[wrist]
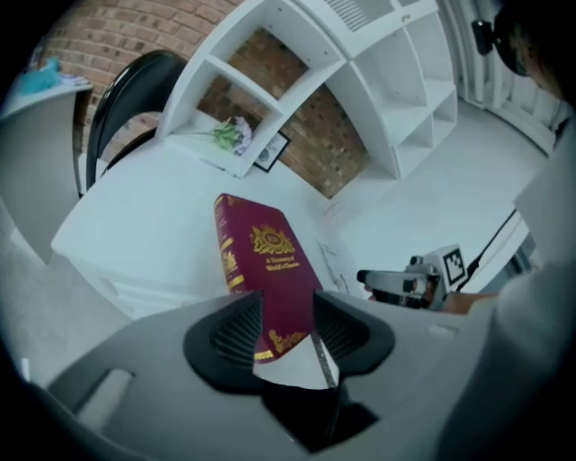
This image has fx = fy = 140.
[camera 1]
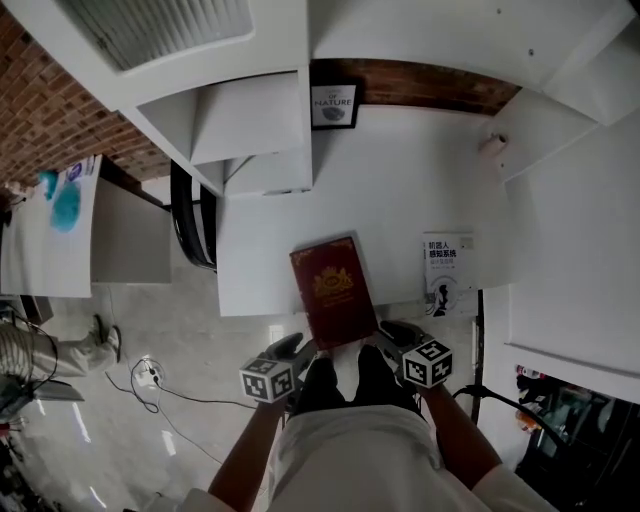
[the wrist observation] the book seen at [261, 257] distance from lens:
204mm.
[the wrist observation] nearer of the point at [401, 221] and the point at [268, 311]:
The point at [268, 311].
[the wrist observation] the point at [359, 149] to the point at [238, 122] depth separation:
398mm.
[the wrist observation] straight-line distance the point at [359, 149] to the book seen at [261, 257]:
961mm.
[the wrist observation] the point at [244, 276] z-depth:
161mm.
